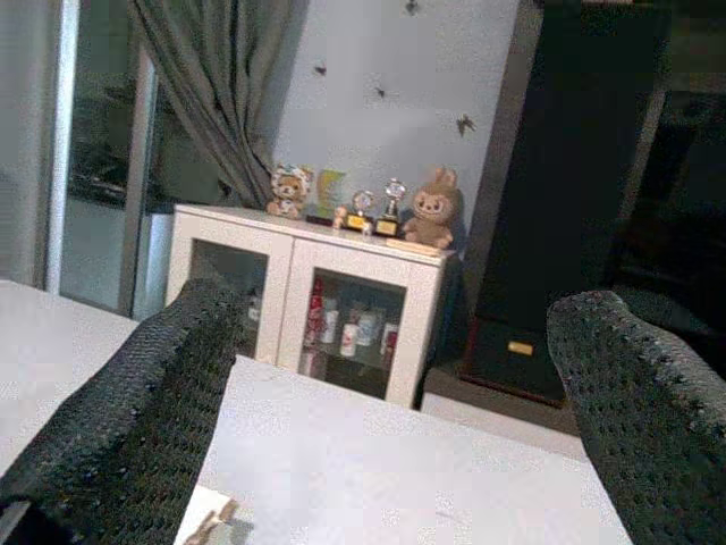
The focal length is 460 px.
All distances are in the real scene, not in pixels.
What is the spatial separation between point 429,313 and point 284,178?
0.602 meters

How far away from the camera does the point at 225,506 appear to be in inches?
14.03

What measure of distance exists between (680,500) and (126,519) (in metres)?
0.077

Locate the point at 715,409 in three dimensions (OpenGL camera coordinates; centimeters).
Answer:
(4.7, -1.8, -6.0)

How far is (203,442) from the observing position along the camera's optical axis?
3.18 inches

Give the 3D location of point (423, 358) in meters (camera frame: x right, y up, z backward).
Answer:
(0.143, -0.201, -1.051)

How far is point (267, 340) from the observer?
113.0 cm

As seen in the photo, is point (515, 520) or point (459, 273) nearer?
point (515, 520)

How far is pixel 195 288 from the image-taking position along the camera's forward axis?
0.274 feet

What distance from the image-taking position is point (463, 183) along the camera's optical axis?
129.7 centimetres

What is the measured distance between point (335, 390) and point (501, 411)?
478mm

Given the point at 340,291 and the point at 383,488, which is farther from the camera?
the point at 340,291

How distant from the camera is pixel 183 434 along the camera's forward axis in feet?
0.238

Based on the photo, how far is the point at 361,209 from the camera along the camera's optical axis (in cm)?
130.8

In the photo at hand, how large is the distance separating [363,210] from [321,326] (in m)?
0.364

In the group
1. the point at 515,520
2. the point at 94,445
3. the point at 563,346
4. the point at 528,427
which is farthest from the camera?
the point at 528,427

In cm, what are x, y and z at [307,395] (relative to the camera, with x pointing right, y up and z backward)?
(-7.5, -17.6, -64.5)

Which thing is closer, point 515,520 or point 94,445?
point 94,445

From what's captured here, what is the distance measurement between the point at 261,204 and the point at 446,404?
825 millimetres

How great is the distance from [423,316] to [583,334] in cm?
93.8

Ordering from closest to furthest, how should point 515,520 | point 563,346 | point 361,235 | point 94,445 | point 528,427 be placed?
point 94,445 < point 563,346 < point 515,520 < point 528,427 < point 361,235

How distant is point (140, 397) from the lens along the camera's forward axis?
2.44 inches

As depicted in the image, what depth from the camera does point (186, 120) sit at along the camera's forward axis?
144.4cm
